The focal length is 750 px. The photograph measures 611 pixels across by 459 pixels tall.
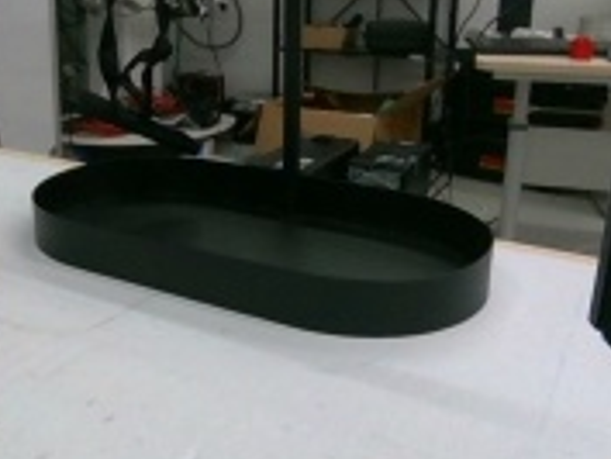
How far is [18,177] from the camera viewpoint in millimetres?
608

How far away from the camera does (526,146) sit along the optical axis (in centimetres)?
188.8

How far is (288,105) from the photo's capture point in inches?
19.84

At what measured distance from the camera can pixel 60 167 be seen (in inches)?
25.16

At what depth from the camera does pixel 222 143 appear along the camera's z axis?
3.302 metres

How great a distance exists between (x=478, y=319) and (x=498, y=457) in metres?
0.115

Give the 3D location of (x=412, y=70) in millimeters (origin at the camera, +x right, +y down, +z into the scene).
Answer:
(442, -673, 3206)

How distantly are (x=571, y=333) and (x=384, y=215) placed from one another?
0.498ft

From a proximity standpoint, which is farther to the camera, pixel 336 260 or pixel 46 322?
pixel 336 260

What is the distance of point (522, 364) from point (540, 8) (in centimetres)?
287.3

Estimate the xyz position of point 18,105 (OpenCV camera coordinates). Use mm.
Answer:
(-950, -410, 2372)

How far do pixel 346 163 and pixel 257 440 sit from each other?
1.675m

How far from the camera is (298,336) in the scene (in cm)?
37.4

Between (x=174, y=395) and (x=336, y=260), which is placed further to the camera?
(x=336, y=260)

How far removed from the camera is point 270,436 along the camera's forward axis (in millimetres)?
295

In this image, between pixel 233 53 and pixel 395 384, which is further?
pixel 233 53

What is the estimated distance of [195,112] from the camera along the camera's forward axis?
3.225 meters

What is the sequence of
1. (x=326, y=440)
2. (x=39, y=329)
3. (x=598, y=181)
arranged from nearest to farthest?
(x=326, y=440), (x=39, y=329), (x=598, y=181)

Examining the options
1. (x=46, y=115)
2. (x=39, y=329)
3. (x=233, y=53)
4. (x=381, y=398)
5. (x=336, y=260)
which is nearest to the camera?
(x=381, y=398)

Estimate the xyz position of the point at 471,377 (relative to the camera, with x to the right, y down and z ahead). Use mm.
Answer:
(71, 64, 345)

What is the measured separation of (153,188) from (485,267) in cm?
26.6

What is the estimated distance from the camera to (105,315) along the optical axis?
0.380 meters

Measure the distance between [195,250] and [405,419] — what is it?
142mm
